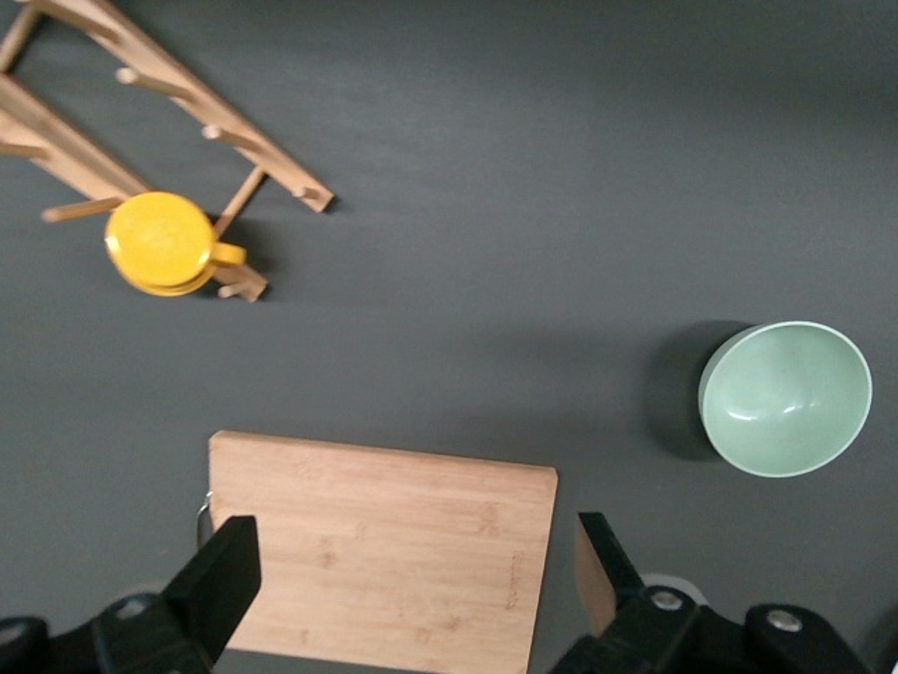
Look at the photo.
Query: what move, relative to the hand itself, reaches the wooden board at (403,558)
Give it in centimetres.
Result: 4.0 left, then 18.3 down, then 35.8 forward
